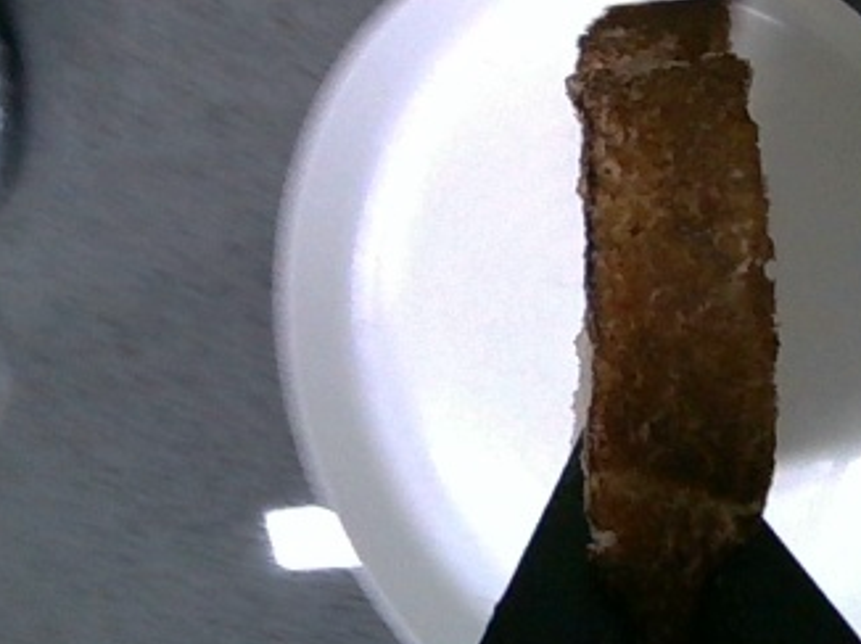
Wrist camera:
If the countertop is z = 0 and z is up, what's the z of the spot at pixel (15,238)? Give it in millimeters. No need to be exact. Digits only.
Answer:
0
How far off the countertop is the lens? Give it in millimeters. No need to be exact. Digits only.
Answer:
195
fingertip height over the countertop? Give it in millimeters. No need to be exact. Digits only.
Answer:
113
